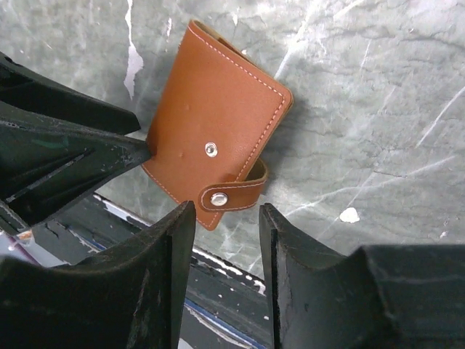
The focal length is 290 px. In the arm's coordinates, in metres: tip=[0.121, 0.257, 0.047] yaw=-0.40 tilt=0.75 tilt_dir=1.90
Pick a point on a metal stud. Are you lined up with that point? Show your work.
Metal stud: at (219, 199)
Spot straight below the gripper: (241, 197)
Gap right in the image ≈ -0.010 m
Gap up in the image ≈ -0.001 m
Image right, in the arm's axes = (cos(yaw), sin(yaw)) = (cos(-0.40), sin(-0.40)) = (0.921, -0.389)
Image up, in the arm's axes = (-sin(yaw), cos(yaw)) = (0.389, 0.921)
Move = gap right * image right + gap up * image up = -0.010 * (0.921, -0.389) + (-0.001) * (0.389, 0.921) = (-0.010, 0.003) m
Goal = tip + move = (0.121, 0.257) + (-0.010, 0.003) = (0.111, 0.260) m
Length of the move = sqrt((-0.010)^2 + 0.003^2) = 0.010 m
Lined up (within 0.02 m)? 0.010 < 0.02, so yes
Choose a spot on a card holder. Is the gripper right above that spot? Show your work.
Card holder: at (221, 108)
Spot straight below the gripper: (241, 197)
Gap right in the image ≈ -0.015 m
Gap up in the image ≈ 0.047 m
Image right, in the arm's axes = (cos(yaw), sin(yaw)) = (cos(-0.40), sin(-0.40)) = (0.921, -0.389)
Image up, in the arm's axes = (-sin(yaw), cos(yaw)) = (0.389, 0.921)
Move = gap right * image right + gap up * image up = -0.015 * (0.921, -0.389) + 0.047 * (0.389, 0.921) = (0.004, 0.049) m
Goal = tip + move = (0.121, 0.257) + (0.004, 0.049) = (0.125, 0.306) m
Length of the move = sqrt(0.004^2 + 0.049^2) = 0.049 m
Lined up (within 0.02 m)? 0.049 >= 0.02, so no
